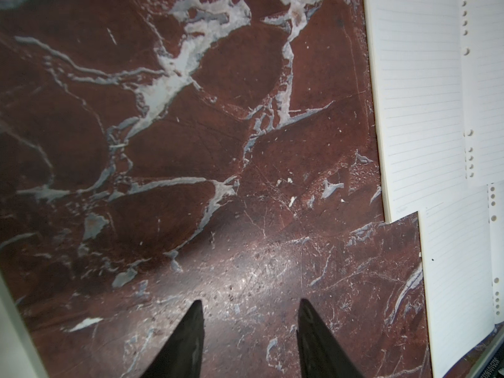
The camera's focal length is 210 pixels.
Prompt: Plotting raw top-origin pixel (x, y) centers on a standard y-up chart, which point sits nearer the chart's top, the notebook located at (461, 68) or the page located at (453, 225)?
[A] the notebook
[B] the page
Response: B

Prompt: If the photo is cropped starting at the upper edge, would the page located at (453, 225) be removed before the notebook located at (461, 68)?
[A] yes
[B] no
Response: B

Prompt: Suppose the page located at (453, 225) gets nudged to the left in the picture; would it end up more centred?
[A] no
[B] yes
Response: B

